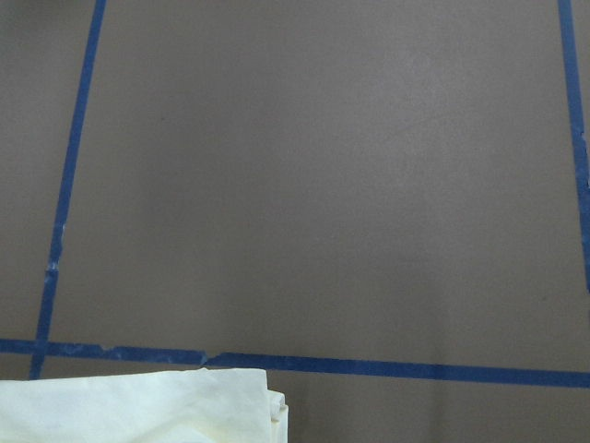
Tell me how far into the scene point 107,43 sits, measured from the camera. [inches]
14.9 in
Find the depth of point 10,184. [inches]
13.9 in
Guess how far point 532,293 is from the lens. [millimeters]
298 mm
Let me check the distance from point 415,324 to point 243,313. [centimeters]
12.3 cm
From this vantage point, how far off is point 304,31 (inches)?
14.3 in
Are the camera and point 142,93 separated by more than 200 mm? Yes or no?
Yes
